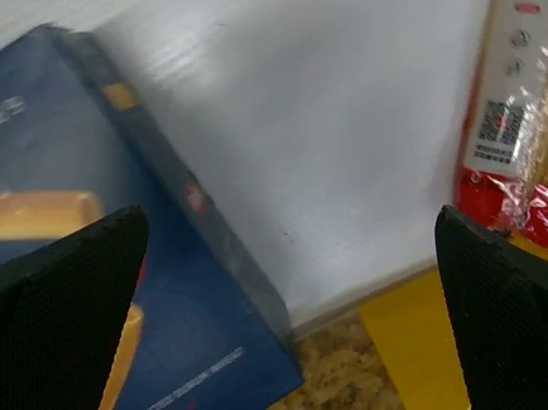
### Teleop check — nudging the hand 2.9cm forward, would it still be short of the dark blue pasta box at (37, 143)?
yes

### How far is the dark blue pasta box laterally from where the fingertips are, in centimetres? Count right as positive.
-10.1

